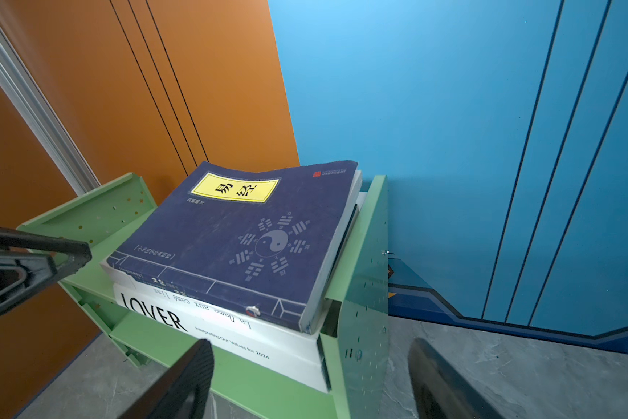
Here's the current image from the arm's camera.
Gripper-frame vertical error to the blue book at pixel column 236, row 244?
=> Down by 2.1 cm.
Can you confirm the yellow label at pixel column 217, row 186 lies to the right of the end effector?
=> Nope.
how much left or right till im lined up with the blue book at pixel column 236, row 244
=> Left by 5.5 cm.
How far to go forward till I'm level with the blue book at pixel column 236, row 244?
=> 10.0 cm.
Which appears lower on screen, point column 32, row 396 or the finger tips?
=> Point column 32, row 396.
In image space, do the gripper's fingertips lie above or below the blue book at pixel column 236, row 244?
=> Below.
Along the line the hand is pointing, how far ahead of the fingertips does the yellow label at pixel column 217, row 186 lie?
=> 17.9 cm.
